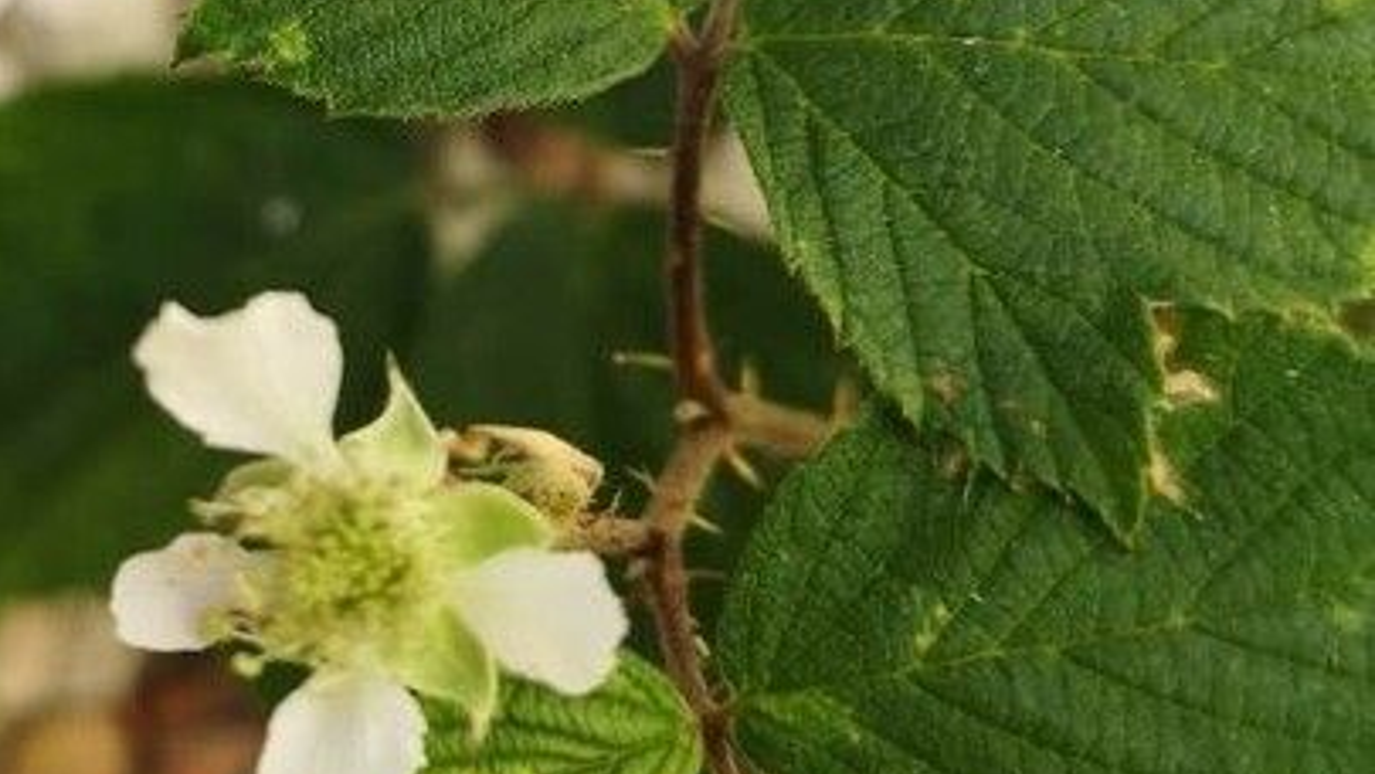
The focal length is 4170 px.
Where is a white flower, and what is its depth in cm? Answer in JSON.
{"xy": [347, 565], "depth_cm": 21.3}
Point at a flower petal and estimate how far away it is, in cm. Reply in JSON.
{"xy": [249, 375], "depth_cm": 21.3}
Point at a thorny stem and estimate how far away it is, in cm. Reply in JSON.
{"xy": [701, 375], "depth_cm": 23.3}
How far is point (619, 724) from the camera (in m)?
0.220
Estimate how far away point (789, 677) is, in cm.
22.4
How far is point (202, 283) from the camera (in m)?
0.324
